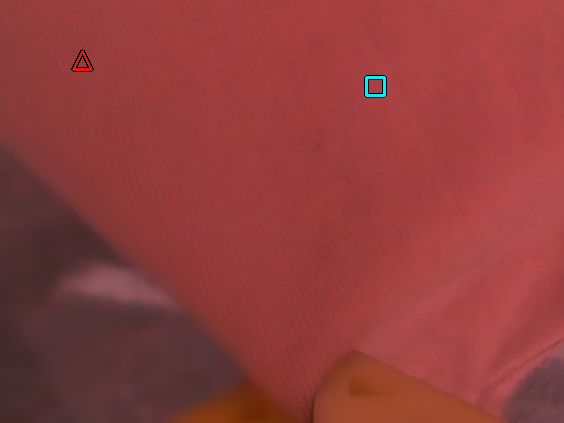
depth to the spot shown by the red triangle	16 centimeters
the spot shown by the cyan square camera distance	18 centimeters
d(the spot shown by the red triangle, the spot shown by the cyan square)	7 centimeters
